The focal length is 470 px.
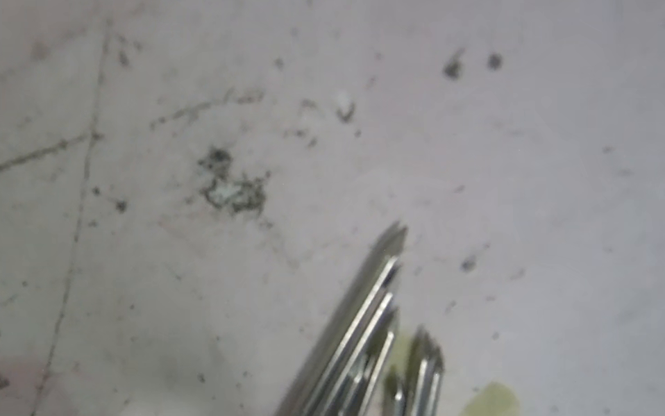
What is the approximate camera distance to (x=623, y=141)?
0.325 feet

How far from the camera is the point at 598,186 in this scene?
0.332 ft

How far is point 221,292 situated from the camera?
0.09m

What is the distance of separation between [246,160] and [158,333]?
0.04 m

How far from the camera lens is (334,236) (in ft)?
0.29

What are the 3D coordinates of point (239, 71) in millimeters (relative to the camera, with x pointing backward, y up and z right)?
(-73, 20, -15)

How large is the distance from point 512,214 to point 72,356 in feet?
0.28

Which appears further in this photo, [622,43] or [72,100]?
[622,43]

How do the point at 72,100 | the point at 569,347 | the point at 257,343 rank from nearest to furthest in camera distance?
the point at 72,100
the point at 257,343
the point at 569,347

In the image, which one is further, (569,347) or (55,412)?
(569,347)

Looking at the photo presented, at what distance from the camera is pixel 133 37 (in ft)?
0.22

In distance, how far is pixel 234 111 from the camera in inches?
2.94

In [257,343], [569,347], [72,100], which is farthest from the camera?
[569,347]

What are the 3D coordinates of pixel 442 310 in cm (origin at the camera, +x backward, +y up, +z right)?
(-10.1, -1.9, 2.0)

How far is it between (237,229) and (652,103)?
7.2cm

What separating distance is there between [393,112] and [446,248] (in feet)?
0.09

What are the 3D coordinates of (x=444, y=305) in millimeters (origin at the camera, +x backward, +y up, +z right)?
(-101, -18, 20)

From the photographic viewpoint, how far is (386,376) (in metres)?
0.10

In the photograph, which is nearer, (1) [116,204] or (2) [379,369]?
(1) [116,204]

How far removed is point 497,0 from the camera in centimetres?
8.3

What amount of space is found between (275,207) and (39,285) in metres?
0.04

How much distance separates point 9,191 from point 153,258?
27 mm

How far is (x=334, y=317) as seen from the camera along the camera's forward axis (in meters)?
0.09
